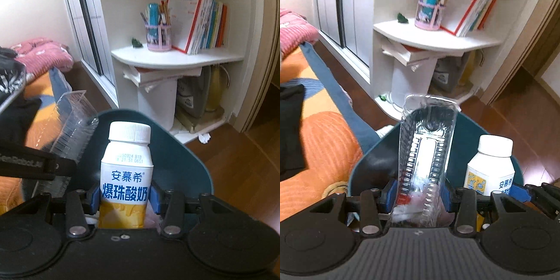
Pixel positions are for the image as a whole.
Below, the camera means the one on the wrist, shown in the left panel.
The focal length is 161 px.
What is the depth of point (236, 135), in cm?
74.8
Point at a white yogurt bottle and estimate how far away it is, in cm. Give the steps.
Position in the image: (127, 168)
Edges: (100, 174), (151, 176)
Size in the image = √((151 − 100)² + (176 − 174)²) = 51 px
Physical size ≈ 3.8 cm
Distance = focal length × physical size / size in the image = 161 × 3.8 / 51 = 12.0 cm
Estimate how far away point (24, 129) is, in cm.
34.3
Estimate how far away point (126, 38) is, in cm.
53.7
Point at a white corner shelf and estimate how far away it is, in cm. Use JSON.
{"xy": [176, 58], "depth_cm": 45.8}
